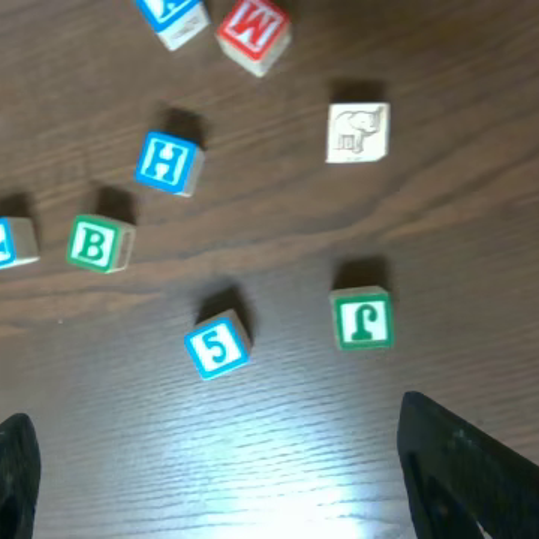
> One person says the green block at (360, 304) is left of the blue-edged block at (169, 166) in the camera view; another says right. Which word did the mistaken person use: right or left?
Left.
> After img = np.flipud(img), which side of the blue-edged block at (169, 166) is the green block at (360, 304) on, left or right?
Right.
